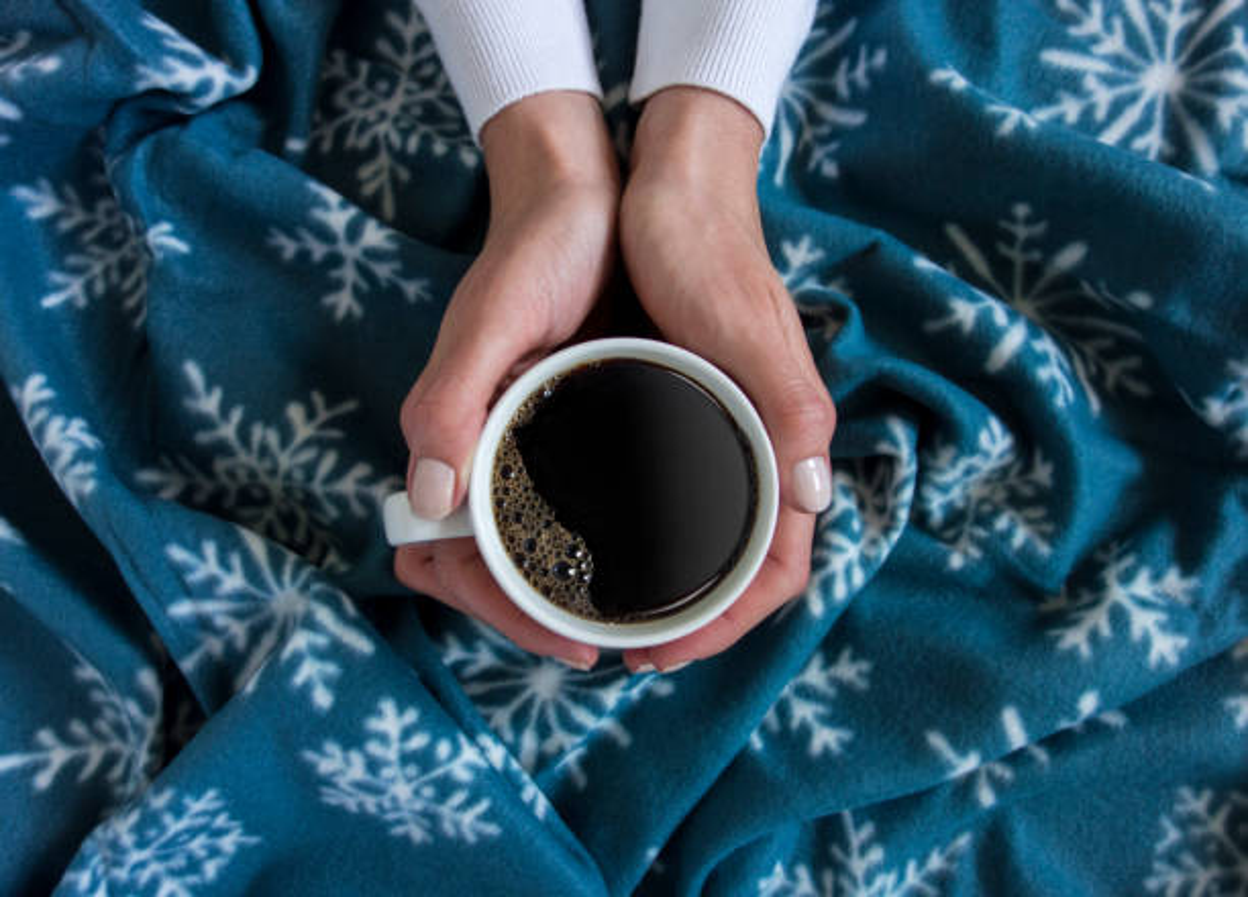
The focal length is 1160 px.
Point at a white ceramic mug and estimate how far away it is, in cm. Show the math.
Location: (490, 535)
Edges: (388, 535), (775, 473)
Size in the image = √((775 − 388)² + (535 − 473)²) = 392 px
True size ≈ 11.6 cm
Depth = focal length × true size ÷ size in the image = 1160 × 11.6 ÷ 392 = 34.3 cm
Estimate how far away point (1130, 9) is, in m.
0.441
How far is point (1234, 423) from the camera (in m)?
0.410
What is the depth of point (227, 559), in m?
0.421
